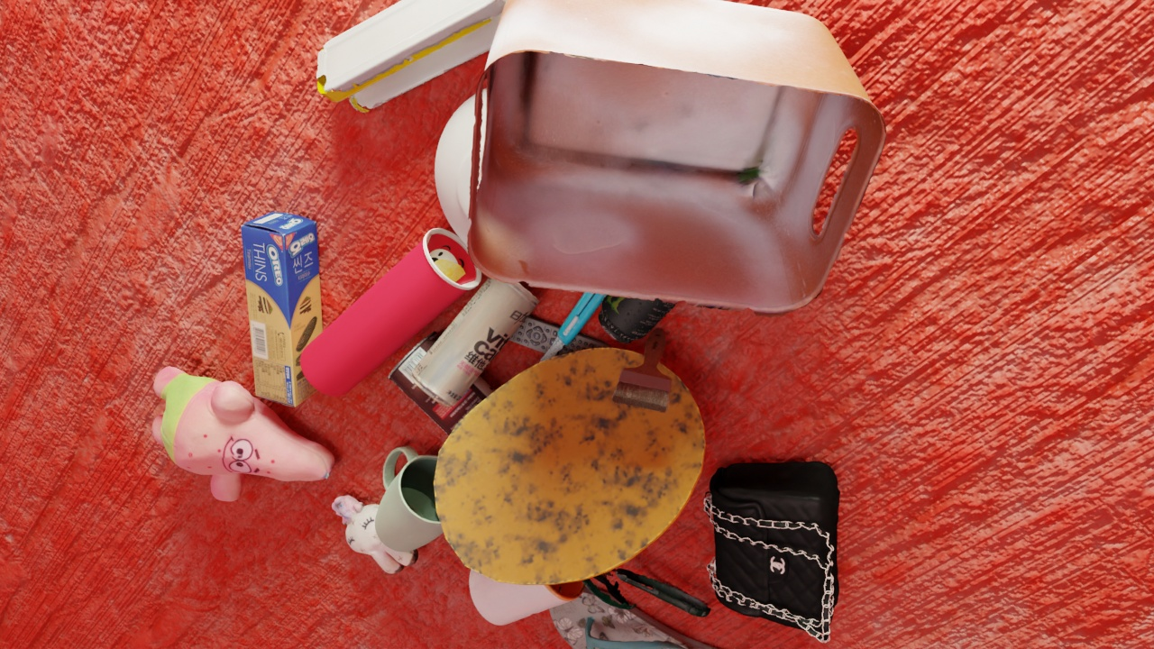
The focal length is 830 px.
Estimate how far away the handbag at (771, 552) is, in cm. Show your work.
Opposite edges: (821, 462), (821, 642)
True size across the view ≈ 16.9 cm
Size in the image = 642 - 462 = 180 px
Distance from the camera = focal length * true size / size in the image = 830 * 16.9 / 180 = 77.9 cm
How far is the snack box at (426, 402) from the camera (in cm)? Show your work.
Opposite edges: (409, 351), (468, 411)
True size across the view ≈ 8.8 cm
Size in the image = sqrt((468 - 409)^2 + (411 - 351)^2) = 84 px
Distance from the camera = focal length * true size / size in the image = 830 * 8.8 / 84 = 87.0 cm
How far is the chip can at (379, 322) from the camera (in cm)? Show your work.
Opposite edges: (313, 387), (465, 243)
True size across the view ≈ 21.4 cm
Size in the image = sqrt((465 - 313)^2 + (387 - 243)^2) = 209 px
Distance from the camera = focal length * true size / size in the image = 830 * 21.4 / 209 = 85.0 cm
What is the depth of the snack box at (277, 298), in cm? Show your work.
Opposite edges: (277, 211), (290, 406)
True size across the view ≈ 21.2 cm
Size in the image = sqrt((290 - 277)^2 + (406 - 211)^2) = 195 px
Distance from the camera = focal length * true size / size in the image = 830 * 21.2 / 195 = 90.2 cm
